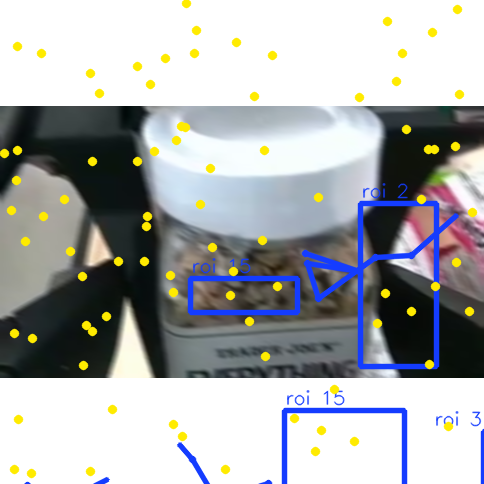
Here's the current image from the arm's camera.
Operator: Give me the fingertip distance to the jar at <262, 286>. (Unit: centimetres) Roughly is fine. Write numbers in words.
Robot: three centimetres
